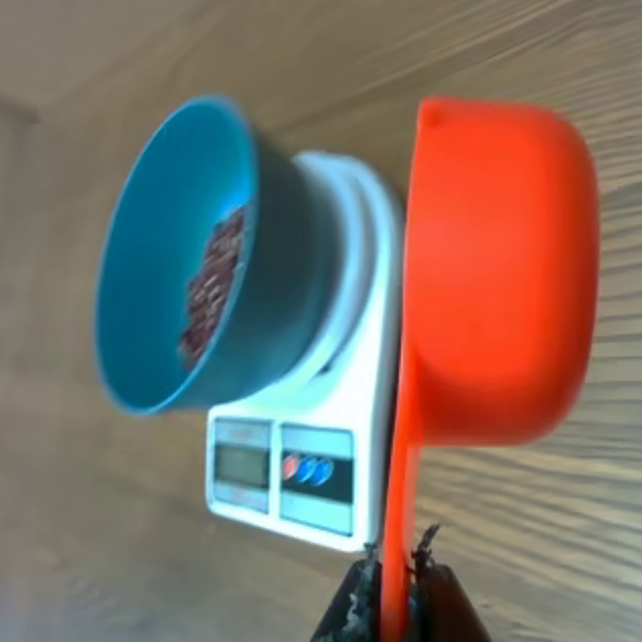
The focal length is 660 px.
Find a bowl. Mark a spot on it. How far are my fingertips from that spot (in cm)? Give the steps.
Where the fingertips would meet: at (416, 597), depth ≈ 9.5 cm
Bowl: at (209, 173), depth ≈ 39.6 cm
Forward = object depth − fingertip depth = 39.6 − 9.5 = 30.1 cm
Right of the fingertips ≈ -12.6 cm
Down from the fingertips ≈ -14.5 cm
Total distance = √(forward² + right² + down²) = √(30.1² + (-12.6)² + (-14.5)²) = 35.7 cm
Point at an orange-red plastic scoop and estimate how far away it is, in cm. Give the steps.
Pixel: (501, 213)
Opposite edges: (399, 371), (579, 384)
Apparent size = √((579 − 399)² + (384 − 371)²) = 180 px
Physical size ≈ 2.8 cm
Distance = focal length × physical size / apparent size = 660 × 2.8 / 180 = 10.3 cm
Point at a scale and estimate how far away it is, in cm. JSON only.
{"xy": [298, 438], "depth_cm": 37.0}
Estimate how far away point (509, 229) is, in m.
0.10
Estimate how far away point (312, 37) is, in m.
0.48
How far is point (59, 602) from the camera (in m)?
0.60
